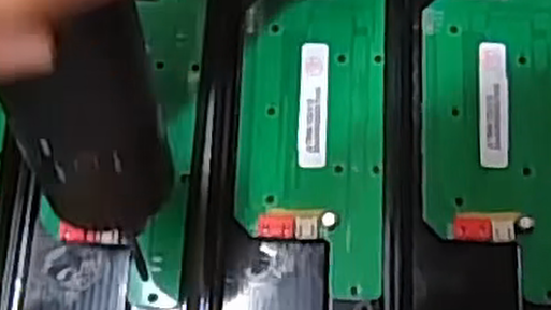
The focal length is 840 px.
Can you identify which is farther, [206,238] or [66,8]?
[206,238]

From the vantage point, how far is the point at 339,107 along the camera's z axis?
1.047 ft

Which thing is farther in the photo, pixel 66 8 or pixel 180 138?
pixel 180 138

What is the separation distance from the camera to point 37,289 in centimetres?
31.0

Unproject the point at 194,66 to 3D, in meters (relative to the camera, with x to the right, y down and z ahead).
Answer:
(-0.031, -0.034, 0.328)

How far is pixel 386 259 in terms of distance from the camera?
303mm

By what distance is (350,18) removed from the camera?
1.073 feet

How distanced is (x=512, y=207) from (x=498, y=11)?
0.254 ft

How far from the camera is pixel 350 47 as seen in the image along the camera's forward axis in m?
0.33

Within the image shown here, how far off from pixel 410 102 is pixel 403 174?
2.9cm

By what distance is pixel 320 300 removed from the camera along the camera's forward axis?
0.31 metres

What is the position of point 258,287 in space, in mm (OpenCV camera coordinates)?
(-6, 49, 311)

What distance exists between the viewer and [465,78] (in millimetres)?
317

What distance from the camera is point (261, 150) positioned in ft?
1.04

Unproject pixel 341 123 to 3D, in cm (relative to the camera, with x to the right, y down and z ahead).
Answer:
(2.5, -1.2, 31.8)

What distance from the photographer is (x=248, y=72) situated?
32.7 centimetres

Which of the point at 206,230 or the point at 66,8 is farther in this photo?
the point at 206,230

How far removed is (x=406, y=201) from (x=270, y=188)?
5.2cm

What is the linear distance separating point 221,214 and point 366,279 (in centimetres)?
6.1

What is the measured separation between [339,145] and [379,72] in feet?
0.11

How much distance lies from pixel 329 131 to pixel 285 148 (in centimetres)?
1.8
